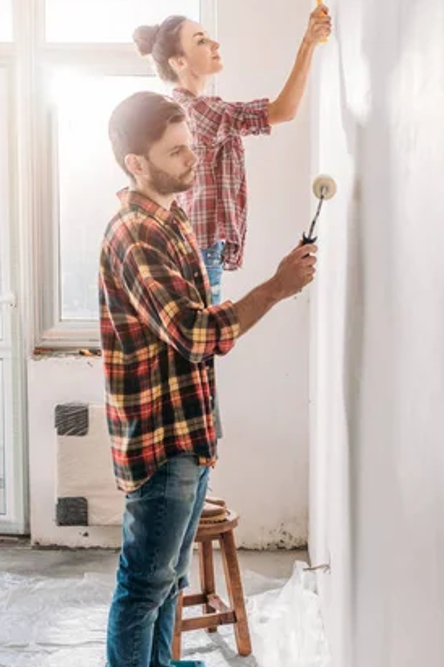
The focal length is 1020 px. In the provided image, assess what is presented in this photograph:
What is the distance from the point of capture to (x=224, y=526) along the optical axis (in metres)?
2.73

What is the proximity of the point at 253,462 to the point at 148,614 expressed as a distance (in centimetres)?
177

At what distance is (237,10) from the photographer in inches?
152

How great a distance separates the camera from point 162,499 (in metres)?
2.12

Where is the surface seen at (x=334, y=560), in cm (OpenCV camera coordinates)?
(28, 56, 246)

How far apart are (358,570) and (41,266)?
2.52m

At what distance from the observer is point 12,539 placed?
4.10 metres

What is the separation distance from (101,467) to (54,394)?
0.35 metres

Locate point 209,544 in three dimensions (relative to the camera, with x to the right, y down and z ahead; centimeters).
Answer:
(-4, 61, 292)

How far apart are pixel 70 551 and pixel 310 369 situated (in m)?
1.18

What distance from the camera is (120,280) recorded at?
209 cm

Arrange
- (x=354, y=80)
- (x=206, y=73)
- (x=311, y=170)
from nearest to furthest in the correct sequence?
(x=354, y=80) → (x=206, y=73) → (x=311, y=170)

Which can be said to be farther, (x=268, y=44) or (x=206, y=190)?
(x=268, y=44)

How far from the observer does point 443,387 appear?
3.35 ft

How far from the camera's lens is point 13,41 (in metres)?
4.05

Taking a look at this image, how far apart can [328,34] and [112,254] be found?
0.83 metres

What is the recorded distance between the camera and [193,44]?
254 cm

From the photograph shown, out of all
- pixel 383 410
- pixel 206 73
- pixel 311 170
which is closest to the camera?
pixel 383 410

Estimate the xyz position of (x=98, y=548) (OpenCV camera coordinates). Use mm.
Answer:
(-489, 847, 3992)

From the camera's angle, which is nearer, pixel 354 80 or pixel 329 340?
pixel 354 80

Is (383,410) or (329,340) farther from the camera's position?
(329,340)

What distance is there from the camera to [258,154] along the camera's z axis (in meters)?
3.86

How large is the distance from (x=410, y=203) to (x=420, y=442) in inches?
12.2
